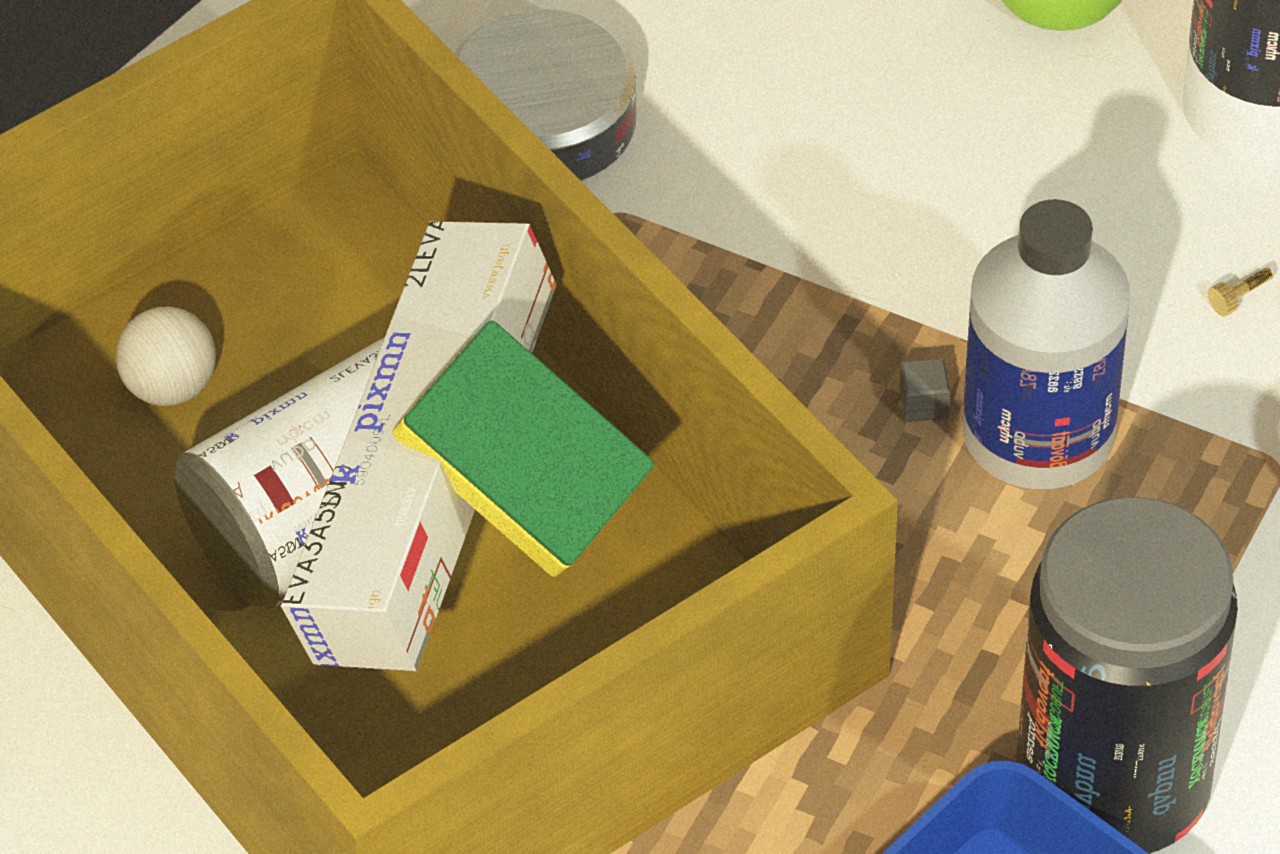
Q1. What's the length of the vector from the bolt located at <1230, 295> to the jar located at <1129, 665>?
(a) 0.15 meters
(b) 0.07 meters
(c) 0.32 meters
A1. (c) 0.32 meters

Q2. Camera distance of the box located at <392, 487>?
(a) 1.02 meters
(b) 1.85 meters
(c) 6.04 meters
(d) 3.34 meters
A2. (b) 1.85 meters

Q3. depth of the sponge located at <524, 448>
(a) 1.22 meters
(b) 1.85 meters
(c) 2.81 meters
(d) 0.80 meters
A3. (b) 1.85 meters

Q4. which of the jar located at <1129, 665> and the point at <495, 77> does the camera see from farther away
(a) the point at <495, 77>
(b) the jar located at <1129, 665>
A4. (a) the point at <495, 77>

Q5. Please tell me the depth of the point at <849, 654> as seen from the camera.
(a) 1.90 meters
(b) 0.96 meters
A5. (a) 1.90 meters

